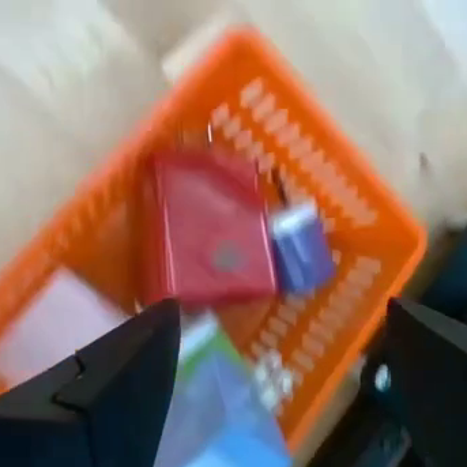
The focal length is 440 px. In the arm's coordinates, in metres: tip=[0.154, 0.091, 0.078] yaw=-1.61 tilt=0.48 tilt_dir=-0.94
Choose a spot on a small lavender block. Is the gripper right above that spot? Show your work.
Small lavender block: at (300, 248)
Where the gripper would land: (226, 288)
Gap right in the picture ≈ 0.037 m
Gap up in the picture ≈ 0.011 m
Picture right, in the arm's axes = (cos(yaw), sin(yaw)) = (cos(-1.61), sin(-1.61)) = (-0.039, -0.999)
Picture up, in the arm's axes = (-sin(yaw), cos(yaw)) = (0.999, -0.039)
Move = gap right * picture right + gap up * picture up = 0.037 * (-0.039, -0.999) + 0.011 * (0.999, -0.039) = (0.010, -0.037) m
Target = tip + move = (0.154, 0.091) + (0.010, -0.037) = (0.164, 0.054) m
Length of the move = sqrt(0.010^2 + (-0.037)^2) = 0.038 m
Lined up (within 0.02 m)? 0.038 >= 0.02, so no
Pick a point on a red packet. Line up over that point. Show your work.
Red packet: at (210, 232)
Where the gripper would land: (226, 288)
Gap right in the picture ≈ -0.005 m
Gap up in the picture ≈ 0.019 m
Picture right, in the arm's axes = (cos(yaw), sin(yaw)) = (cos(-1.61), sin(-1.61)) = (-0.039, -0.999)
Picture up, in the arm's axes = (-sin(yaw), cos(yaw)) = (0.999, -0.039)
Move = gap right * picture right + gap up * picture up = -0.005 * (-0.039, -0.999) + 0.019 * (0.999, -0.039) = (0.019, 0.004) m
Target = tip + move = (0.154, 0.091) + (0.019, 0.004) = (0.173, 0.095) m
Length of the move = sqrt(0.019^2 + 0.004^2) = 0.019 m
Lined up already (within 0.02 m)? 0.019 < 0.02, so yes
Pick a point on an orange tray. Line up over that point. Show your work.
Orange tray: at (351, 204)
Where the gripper would land: (226, 288)
Gap right in the picture ≈ 0.060 m
Gap up in the picture ≈ 0.029 m
Picture right, in the arm's axes = (cos(yaw), sin(yaw)) = (cos(-1.61), sin(-1.61)) = (-0.039, -0.999)
Picture up, in the arm's axes = (-sin(yaw), cos(yaw)) = (0.999, -0.039)
Move = gap right * picture right + gap up * picture up = 0.060 * (-0.039, -0.999) + 0.029 * (0.999, -0.039) = (0.027, -0.061) m
Target = tip + move = (0.154, 0.091) + (0.027, -0.061) = (0.181, 0.030) m
Length of the move = sqrt(0.027^2 + (-0.061)^2) = 0.067 m
Lined up already (within 0.02 m)? 0.067 >= 0.02, so no
